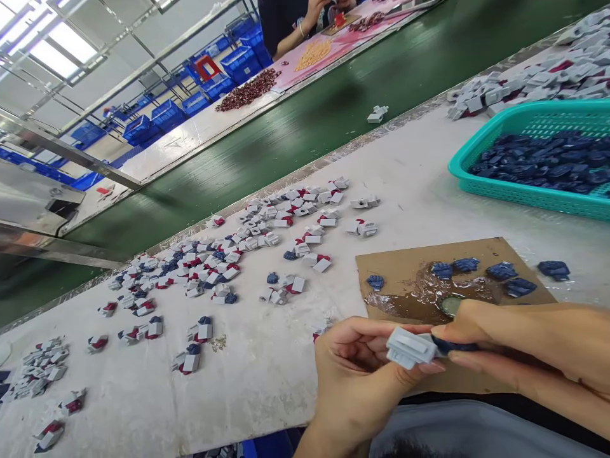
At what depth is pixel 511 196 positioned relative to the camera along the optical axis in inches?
10.17

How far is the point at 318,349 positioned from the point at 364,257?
161mm

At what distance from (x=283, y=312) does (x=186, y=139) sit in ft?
2.975

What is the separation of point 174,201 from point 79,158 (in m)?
0.312

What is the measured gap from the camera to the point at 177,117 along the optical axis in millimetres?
2663

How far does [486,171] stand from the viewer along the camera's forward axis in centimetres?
28.3

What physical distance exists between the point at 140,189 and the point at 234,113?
510mm

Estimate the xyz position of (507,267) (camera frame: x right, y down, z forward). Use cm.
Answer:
(20.0, 5.2, 22.8)

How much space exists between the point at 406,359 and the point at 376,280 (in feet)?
0.435

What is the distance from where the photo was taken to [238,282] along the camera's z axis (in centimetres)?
32.5

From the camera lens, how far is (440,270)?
0.788 ft

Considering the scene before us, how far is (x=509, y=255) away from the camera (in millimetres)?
241

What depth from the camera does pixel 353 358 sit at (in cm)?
15.9

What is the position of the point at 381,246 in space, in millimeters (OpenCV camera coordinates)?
(101, 31, 286)

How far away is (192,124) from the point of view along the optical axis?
0.845 meters

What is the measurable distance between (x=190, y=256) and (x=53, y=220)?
0.999 m

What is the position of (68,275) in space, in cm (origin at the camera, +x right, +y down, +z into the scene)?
(-73.2, 19.2, 52.7)

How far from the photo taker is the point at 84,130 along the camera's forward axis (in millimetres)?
4449
